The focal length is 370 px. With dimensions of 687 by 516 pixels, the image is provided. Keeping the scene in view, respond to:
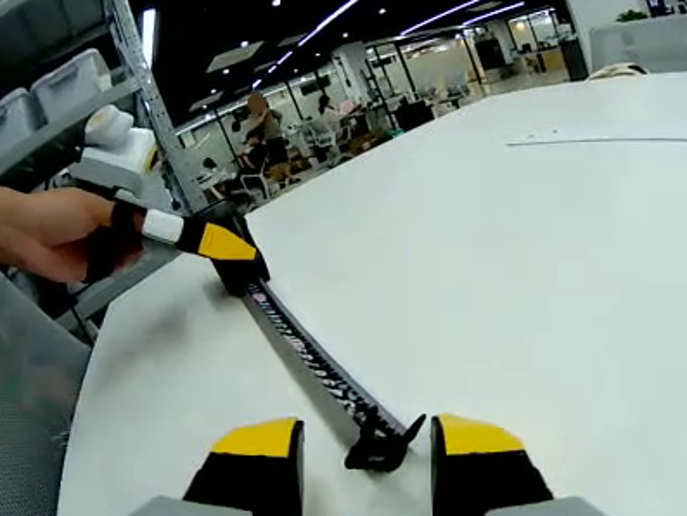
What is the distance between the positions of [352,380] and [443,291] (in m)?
0.08

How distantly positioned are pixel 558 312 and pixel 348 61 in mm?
5946

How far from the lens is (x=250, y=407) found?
183 millimetres

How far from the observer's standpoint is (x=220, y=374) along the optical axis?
0.23m

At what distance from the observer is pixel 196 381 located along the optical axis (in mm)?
229

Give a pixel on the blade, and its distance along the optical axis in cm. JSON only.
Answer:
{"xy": [305, 347], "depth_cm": 19.7}

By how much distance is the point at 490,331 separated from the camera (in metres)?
0.16

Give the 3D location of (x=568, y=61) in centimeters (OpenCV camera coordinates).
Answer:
(323.2, -286.3, 402.7)

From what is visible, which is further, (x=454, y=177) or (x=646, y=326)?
(x=454, y=177)

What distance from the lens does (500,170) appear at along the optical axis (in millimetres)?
358

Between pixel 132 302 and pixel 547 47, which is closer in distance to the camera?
pixel 132 302

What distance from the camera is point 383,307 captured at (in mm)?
221

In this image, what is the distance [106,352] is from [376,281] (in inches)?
13.28

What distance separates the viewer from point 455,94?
5.01m

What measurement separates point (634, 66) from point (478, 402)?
1.06 m

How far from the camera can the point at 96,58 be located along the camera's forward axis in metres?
0.97

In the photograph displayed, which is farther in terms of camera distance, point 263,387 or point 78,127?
point 78,127

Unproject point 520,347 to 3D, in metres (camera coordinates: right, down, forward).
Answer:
(0.076, 0.040, 0.144)
